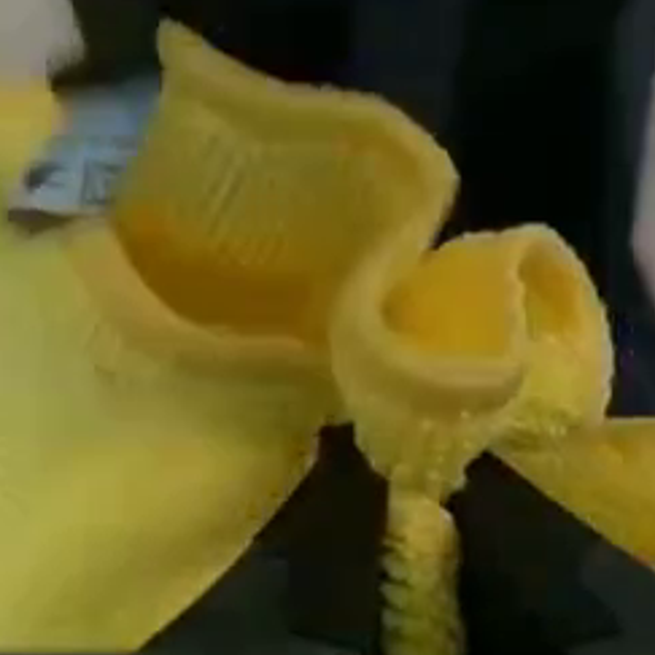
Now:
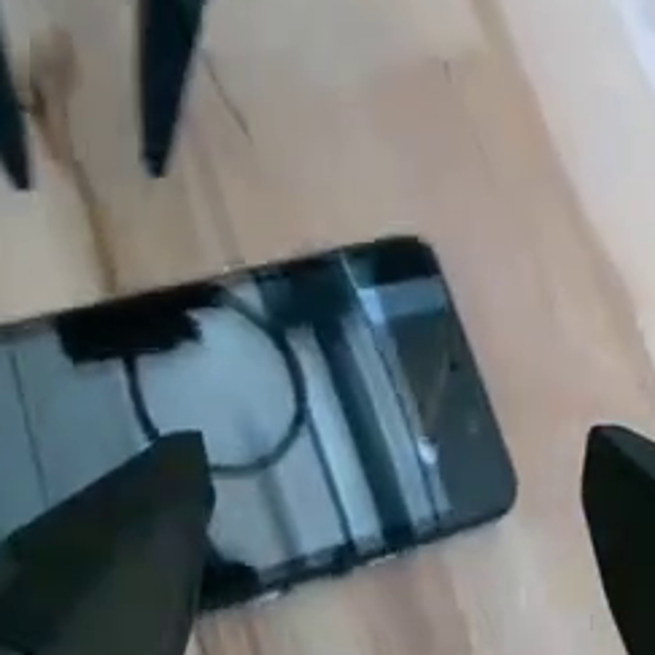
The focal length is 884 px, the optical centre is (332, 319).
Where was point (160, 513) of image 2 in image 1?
on the gripper
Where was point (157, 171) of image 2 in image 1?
moved
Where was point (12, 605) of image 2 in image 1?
on the gripper
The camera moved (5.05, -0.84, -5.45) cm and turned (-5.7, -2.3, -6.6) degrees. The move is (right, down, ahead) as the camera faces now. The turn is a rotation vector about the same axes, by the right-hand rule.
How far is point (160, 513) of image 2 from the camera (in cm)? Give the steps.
Match in image 1: it moves with the camera, so can't triangulate
Estimated depth ≈ 8.0 cm
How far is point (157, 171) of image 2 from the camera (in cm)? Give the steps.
Match in image 1: it moved, so can't triangulate
Estimated depth ≈ 19.0 cm
